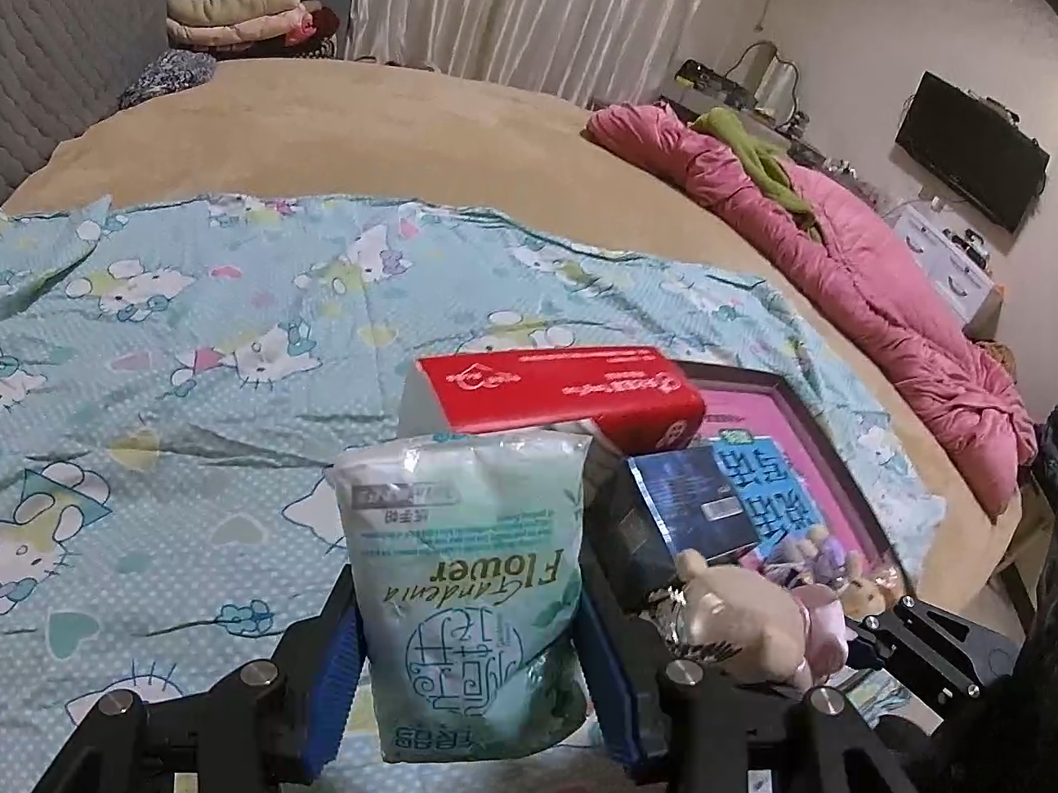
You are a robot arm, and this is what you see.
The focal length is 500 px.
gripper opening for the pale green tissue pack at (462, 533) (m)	0.047
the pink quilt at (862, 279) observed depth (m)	0.763
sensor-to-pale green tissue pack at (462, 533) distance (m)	0.097
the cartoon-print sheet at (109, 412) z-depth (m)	0.261
